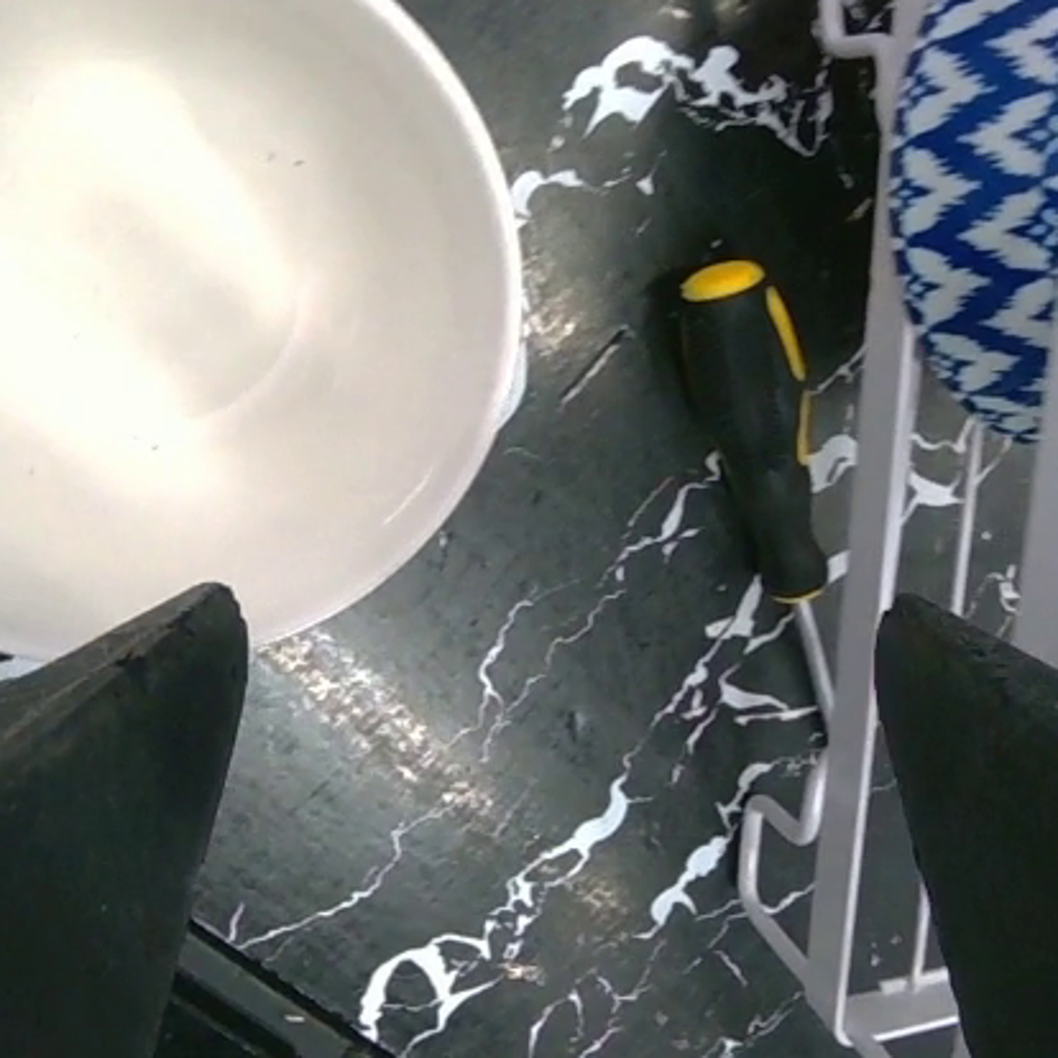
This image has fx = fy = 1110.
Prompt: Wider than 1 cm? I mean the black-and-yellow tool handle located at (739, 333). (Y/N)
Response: Y

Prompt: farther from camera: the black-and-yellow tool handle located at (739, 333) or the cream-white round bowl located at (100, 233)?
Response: the black-and-yellow tool handle

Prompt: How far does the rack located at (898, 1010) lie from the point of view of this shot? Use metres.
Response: about 0.260 m

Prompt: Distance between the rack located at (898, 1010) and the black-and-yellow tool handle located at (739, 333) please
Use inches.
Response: about 6.4 in

